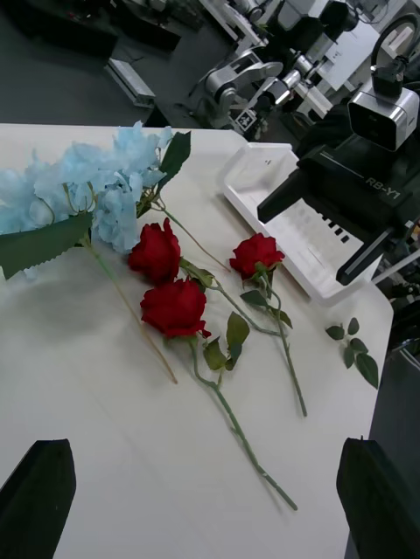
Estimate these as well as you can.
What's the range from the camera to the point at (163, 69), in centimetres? approx. 310.1 cm
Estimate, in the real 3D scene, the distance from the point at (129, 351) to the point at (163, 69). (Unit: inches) approx. 133.2 in
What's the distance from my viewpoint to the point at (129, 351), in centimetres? approx. 39.5 cm
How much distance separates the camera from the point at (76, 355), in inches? approx. 14.0 in
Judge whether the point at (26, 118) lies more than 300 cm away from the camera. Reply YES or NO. NO
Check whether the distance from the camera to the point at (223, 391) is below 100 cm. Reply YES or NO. YES
